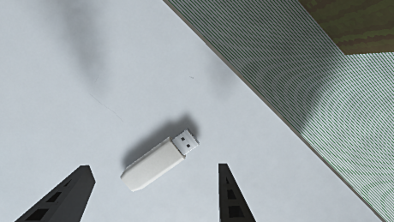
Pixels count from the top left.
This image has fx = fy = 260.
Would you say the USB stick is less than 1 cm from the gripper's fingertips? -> no
